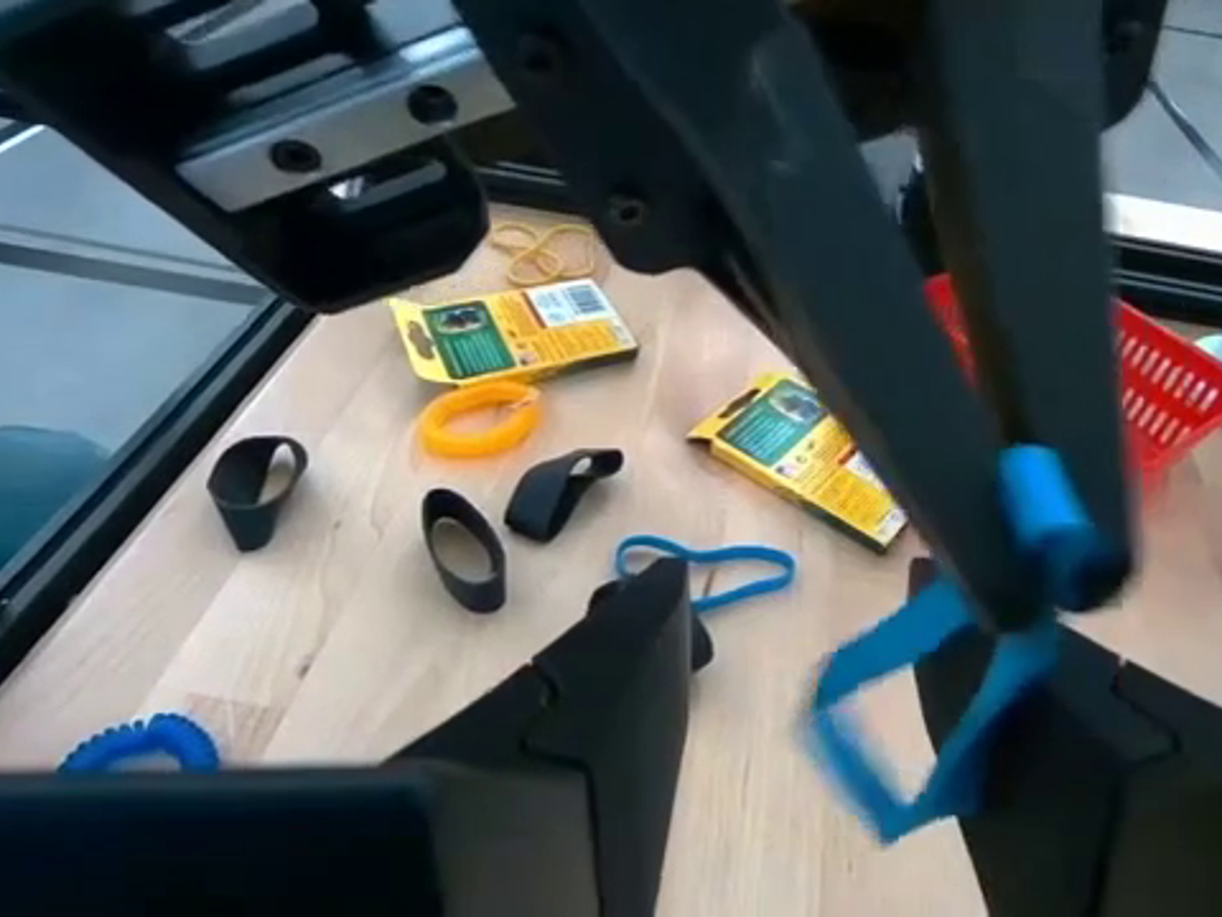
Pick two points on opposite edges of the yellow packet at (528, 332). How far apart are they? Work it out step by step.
Physical size ~ 11.4 cm
Edge pixels: (402, 345), (625, 323)
Apparent size = sqrt((625 - 402)**2 + (345 - 323)**2) = 224 px
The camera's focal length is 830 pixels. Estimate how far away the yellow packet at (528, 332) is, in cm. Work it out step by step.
Distance = focal length * physical size / apparent size = 830 * 11.4 / 224 = 42.2 cm
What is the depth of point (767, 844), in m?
0.269
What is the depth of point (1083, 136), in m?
0.068
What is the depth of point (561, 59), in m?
0.099
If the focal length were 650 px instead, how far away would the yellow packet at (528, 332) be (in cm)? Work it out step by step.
Distance = focal length * physical size / apparent size = 650 * 11.4 / 224 = 33.1 cm
